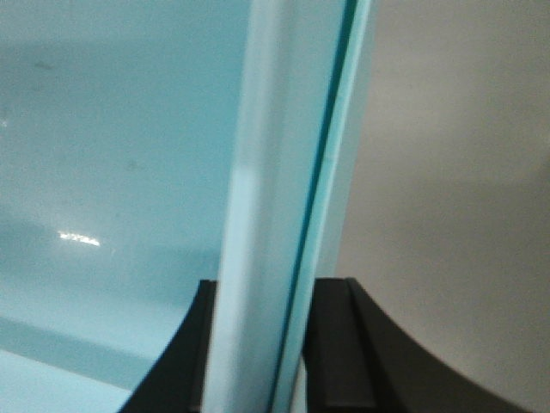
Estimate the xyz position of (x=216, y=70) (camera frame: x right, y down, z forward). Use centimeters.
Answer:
(-2.4, -4.9, 17.1)

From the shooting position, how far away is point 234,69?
17.1cm

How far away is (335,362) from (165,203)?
0.11 metres

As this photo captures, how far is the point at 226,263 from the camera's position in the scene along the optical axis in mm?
82

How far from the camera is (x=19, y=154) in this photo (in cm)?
20.6

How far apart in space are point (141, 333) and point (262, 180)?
139 mm

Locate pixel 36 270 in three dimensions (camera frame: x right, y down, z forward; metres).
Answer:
(-0.115, 0.038, 0.206)

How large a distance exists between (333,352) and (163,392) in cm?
3.3

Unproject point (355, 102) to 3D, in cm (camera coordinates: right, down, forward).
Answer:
(2.4, -2.6, 12.4)

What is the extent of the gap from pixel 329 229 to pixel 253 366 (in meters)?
0.05

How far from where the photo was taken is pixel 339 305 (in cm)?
9.8

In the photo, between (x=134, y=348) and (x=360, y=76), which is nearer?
(x=360, y=76)

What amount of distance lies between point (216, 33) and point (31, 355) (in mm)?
184

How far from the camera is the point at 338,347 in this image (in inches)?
3.36

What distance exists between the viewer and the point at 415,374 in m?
0.07

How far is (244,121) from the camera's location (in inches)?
6.25

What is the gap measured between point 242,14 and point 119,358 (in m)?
0.16

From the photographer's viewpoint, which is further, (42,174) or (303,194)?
(42,174)

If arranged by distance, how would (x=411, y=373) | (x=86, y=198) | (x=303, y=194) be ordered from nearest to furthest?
(x=411, y=373) < (x=303, y=194) < (x=86, y=198)

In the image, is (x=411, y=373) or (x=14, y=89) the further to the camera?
(x=14, y=89)

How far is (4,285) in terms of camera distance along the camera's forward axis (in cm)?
21.0

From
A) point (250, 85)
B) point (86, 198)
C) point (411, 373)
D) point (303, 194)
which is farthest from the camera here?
point (86, 198)

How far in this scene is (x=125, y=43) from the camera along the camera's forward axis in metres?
0.18
